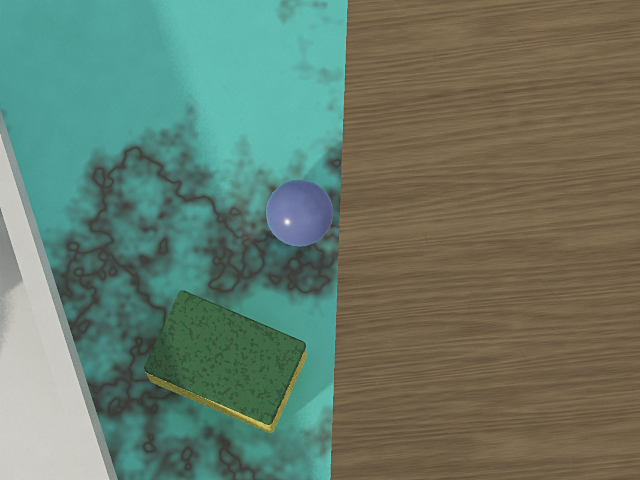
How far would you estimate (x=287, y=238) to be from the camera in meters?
1.207

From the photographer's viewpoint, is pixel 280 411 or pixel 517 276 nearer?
pixel 280 411

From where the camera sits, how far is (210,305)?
1185 mm

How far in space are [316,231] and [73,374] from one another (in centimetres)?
18.0

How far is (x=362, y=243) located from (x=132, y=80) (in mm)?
838

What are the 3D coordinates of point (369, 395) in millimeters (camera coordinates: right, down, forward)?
(53, 165, 2035)

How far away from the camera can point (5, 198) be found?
116.7 centimetres

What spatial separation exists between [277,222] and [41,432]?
19.9 centimetres

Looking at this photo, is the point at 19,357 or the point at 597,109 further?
the point at 597,109

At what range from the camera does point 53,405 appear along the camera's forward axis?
3.960ft

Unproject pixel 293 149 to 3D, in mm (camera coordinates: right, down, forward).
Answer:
(-17, -59, 1252)

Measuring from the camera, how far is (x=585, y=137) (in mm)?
2107

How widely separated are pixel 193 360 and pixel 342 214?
921 mm

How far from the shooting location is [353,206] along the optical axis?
6.851ft

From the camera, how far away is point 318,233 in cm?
120.7

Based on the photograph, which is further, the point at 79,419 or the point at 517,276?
the point at 517,276

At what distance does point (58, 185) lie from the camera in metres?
1.246
